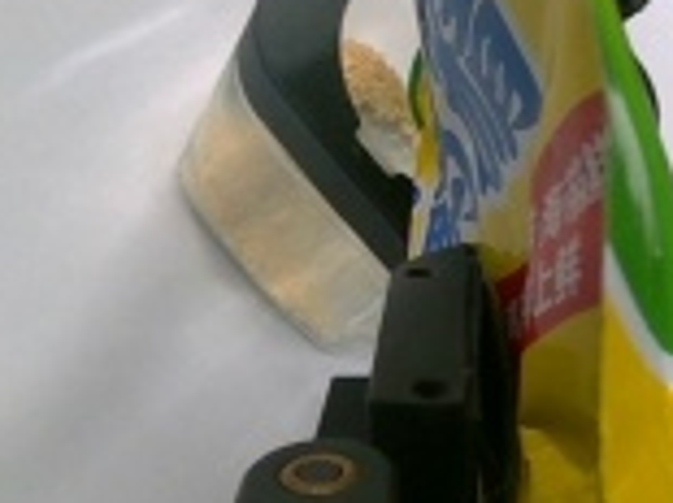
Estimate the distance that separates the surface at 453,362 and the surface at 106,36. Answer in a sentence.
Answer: Measured in 3D, the distance from the surface at 453,362 to the surface at 106,36 is 0.195 m.
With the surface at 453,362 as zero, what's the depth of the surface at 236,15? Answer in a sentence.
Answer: Taking the surface at 453,362 as the reference, the surface at 236,15 is farther away by 0.185 m.
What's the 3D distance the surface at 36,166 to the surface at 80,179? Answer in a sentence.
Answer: The distance separating the surface at 36,166 and the surface at 80,179 is roughly 0.010 m.
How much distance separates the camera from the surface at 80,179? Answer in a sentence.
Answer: The z-distance from the camera to the surface at 80,179 is 0.242 m.
